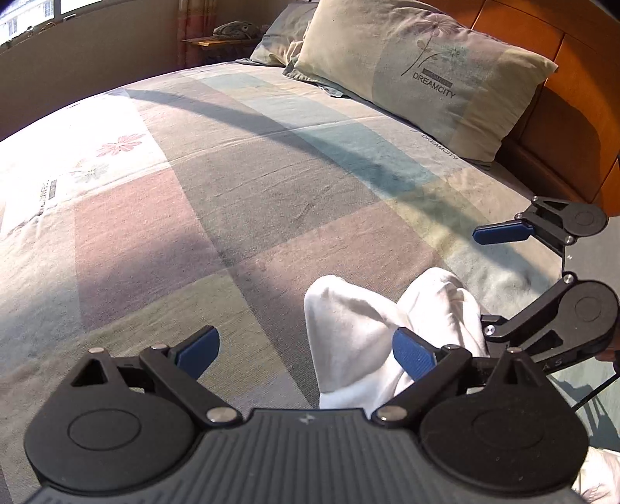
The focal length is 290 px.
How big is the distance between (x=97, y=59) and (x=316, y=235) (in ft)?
6.588

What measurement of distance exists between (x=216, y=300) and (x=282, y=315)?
0.065 m

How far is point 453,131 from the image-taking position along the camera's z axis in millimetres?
533

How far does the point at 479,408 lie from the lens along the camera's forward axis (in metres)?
0.055

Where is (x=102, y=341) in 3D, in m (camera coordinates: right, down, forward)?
(-0.195, 0.079, 0.217)

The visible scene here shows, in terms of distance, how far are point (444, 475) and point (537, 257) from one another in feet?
1.657

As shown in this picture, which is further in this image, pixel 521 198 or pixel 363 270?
pixel 521 198

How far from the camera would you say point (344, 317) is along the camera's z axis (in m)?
0.192

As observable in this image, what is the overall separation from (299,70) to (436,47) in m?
0.486

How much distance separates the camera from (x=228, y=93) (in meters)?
0.677

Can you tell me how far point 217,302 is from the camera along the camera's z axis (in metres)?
0.265

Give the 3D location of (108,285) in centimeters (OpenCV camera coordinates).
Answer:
(-21.3, 2.8, 25.6)

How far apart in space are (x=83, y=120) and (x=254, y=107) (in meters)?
0.516

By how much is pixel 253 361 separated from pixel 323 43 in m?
0.808

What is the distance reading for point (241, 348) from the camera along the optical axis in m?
0.239

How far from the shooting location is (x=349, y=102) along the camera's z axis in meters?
0.687

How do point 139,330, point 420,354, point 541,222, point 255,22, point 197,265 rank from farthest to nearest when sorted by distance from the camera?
point 255,22 → point 197,265 → point 139,330 → point 541,222 → point 420,354

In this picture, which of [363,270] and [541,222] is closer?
[541,222]

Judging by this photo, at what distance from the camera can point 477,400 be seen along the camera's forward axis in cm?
5.8

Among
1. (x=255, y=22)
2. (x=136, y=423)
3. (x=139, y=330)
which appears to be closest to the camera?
(x=136, y=423)

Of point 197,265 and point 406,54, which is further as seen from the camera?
point 406,54

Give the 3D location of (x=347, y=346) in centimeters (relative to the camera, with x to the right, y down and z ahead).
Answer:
(2.8, 5.8, 18.7)

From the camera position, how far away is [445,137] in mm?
560
